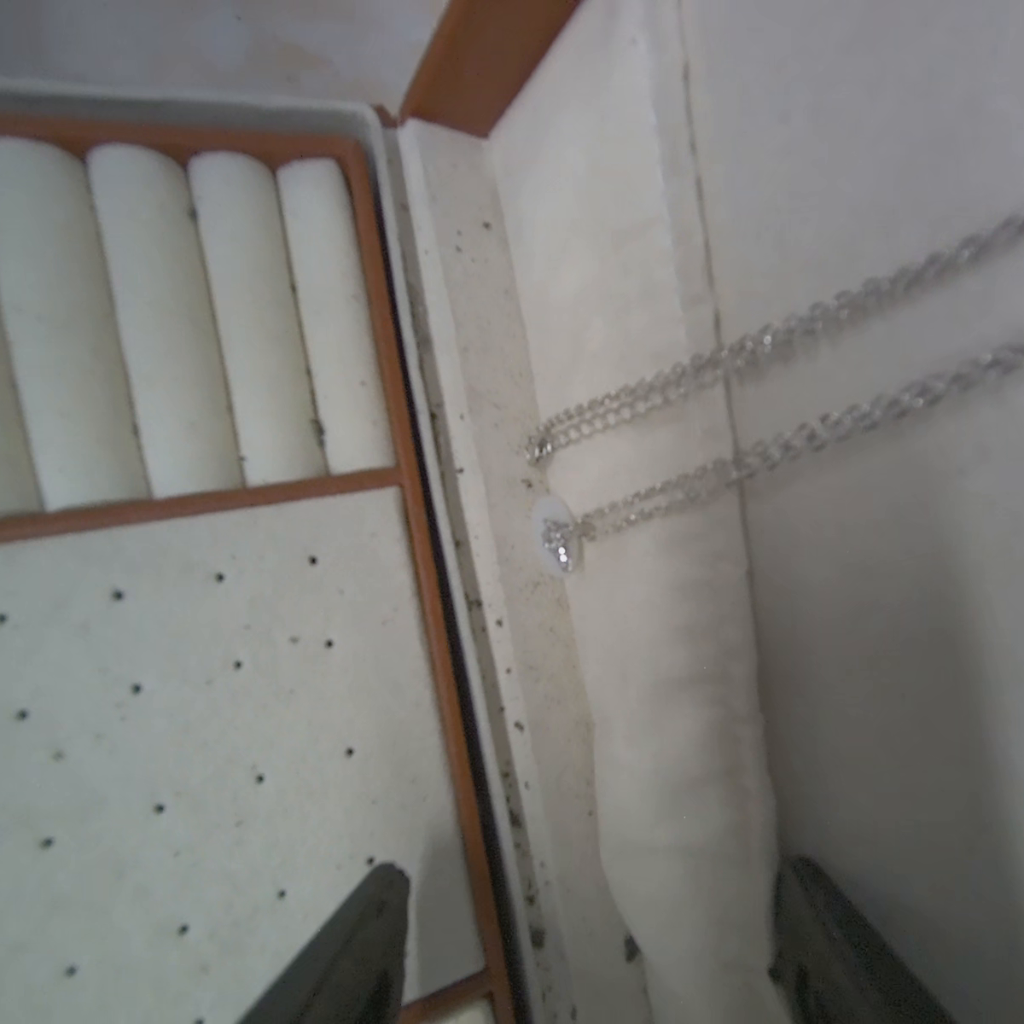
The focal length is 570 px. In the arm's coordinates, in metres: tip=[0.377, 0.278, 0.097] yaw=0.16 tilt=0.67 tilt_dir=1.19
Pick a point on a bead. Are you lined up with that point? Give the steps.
Bead: pixel (557, 537)
Going straight down, the gripper lands at: (557, 828)
Error right in the picture ~ 0.000 m
Error up in the picture ~ 0.054 m
Picture right, in the arm's axes = (cos(yaw), sin(yaw)) = (cos(0.16), sin(0.16)) = (0.987, 0.159)
Picture up, in the arm's axes = (-sin(yaw), cos(yaw)) = (-0.159, 0.987)
Move = error right * picture right + error up * picture up = 0.000 * (0.987, 0.159) + 0.054 * (-0.159, 0.987) = (-0.009, 0.053) m
Goal = tip + move = (0.377, 0.278) + (-0.009, 0.053) = (0.368, 0.331) m
Length of the move = sqrt((-0.009)**2 + 0.053**2) = 0.054 m
Lined up (within 0.02 m)? 0.054 >= 0.02, so no
